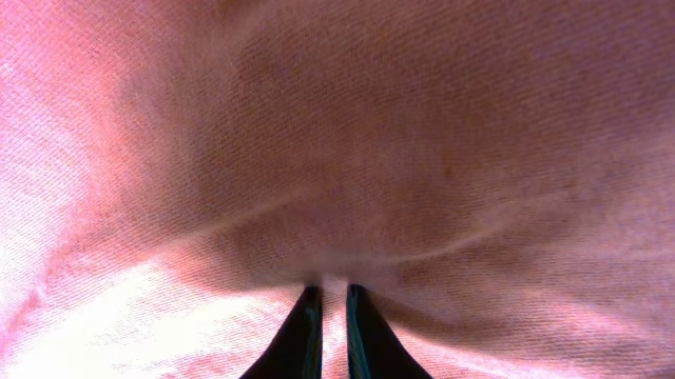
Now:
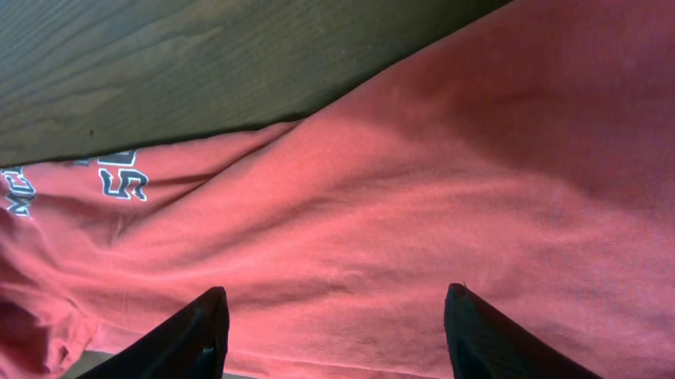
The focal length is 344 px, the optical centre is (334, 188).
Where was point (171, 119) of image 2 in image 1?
out of view
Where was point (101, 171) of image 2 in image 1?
out of view
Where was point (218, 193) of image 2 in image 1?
out of view
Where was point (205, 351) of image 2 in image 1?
on the gripper
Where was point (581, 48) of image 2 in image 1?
out of view
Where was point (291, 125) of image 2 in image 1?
out of view
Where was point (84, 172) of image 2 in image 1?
out of view
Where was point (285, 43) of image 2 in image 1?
out of view
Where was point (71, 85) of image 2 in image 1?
out of view
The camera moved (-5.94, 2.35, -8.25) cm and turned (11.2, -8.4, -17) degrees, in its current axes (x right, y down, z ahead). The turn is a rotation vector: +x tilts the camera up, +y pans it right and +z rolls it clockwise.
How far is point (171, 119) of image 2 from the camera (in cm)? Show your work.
Match in image 1: out of view, so can't triangulate
Depth: about 24.3 cm
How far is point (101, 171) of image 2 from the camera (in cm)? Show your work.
Match in image 1: out of view, so can't triangulate
Depth: about 27.3 cm
